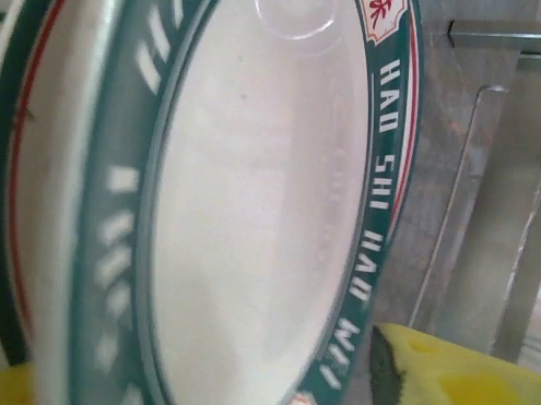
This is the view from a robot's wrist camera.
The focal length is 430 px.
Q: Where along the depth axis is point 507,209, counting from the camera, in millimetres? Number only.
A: 261
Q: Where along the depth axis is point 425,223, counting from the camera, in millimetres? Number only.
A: 332
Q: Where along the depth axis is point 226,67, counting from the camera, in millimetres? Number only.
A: 124
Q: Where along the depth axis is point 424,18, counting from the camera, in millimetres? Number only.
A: 241
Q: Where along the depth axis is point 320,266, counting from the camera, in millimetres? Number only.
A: 179
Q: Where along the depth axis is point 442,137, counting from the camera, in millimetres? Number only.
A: 314
